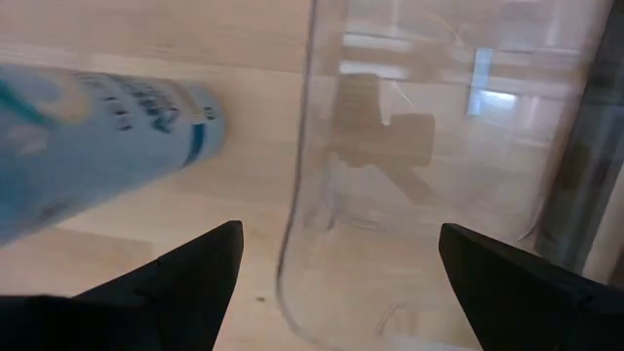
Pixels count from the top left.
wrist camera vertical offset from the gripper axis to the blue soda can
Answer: up 3.3 cm
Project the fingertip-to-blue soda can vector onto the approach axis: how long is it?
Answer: 1.1 cm
